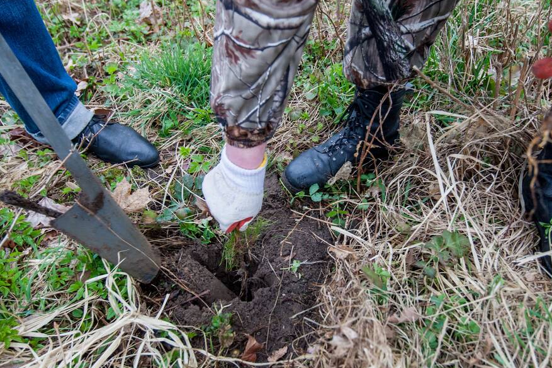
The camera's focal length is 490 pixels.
Input: How far is the jeans cuff at (70, 120) from me, looking through this camera? Use cm. Format: JSON
Output: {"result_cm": 123.2}
Input: How far is the spade blade at (109, 235) from me, looking through this camera? Use cm. Format: JSON
Output: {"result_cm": 88.9}
Input: How far is the white knit glove at (233, 193) from me, looking through this camera? Use cm. Format: JSON
Output: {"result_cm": 85.7}
Input: Determine the physical width of the white knit glove at (233, 193). Use cm. Format: JSON
Output: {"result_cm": 10.5}
Input: Now find how far the white knit glove at (233, 193) is from the jeans cuff at (70, 120). Use cm. Format: JSON
Output: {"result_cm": 63.1}
